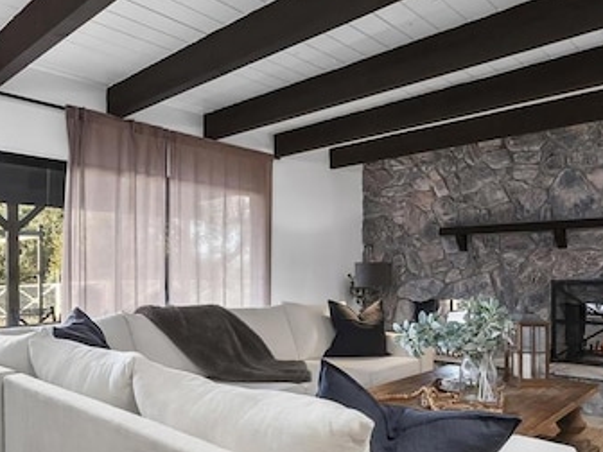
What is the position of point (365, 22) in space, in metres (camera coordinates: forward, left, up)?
(3.02, -0.33, 1.07)

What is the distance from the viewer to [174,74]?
338 cm

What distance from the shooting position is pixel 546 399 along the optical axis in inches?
114

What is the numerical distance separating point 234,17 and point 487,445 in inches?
96.4

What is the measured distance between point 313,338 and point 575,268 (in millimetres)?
2367

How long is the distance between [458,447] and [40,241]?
3177 mm

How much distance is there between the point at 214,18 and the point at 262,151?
2230 millimetres

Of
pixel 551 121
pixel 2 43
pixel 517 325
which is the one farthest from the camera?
pixel 551 121

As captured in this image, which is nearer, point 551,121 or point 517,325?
point 517,325

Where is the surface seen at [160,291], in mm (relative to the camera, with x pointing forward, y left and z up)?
(4073, 1071, -503)

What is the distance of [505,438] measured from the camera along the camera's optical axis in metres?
1.21

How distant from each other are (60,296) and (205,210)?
53.9 inches

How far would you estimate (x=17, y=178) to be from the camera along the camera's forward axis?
11.4 ft

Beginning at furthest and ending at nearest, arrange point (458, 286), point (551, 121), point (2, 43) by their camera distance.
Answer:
point (458, 286) > point (551, 121) > point (2, 43)

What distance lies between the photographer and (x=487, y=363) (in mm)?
2612

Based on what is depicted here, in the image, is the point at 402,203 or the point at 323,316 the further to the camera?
the point at 402,203

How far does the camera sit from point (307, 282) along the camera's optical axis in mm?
5548

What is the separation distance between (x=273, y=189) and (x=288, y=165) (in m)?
0.34

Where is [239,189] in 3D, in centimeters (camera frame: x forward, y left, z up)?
(481, 55, 31)

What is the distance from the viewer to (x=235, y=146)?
4.88 m

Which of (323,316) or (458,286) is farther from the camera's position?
(458,286)

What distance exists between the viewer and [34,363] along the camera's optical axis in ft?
6.74

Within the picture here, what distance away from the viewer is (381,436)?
1254mm
